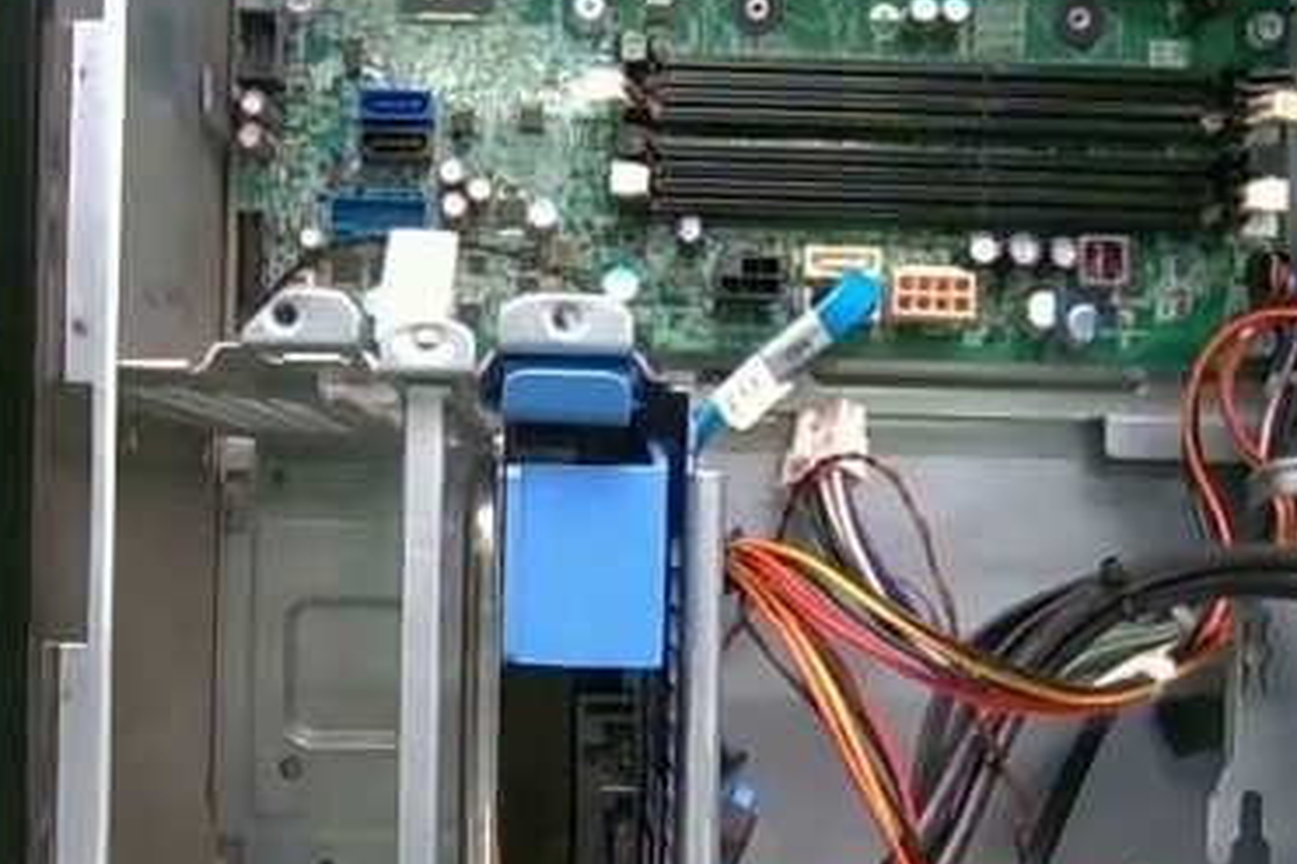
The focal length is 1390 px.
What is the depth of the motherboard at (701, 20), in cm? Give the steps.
Physical span ≈ 24.2 cm
Endpoints: (239, 20), (1288, 20)
Apparent span = 1288 − 239 = 1049 px
Distance from the camera = focal length × physical span / apparent span = 1390 × 24.2 / 1049 = 32.1 cm
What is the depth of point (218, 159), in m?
0.315
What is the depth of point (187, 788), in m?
0.299
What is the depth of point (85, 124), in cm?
16.9
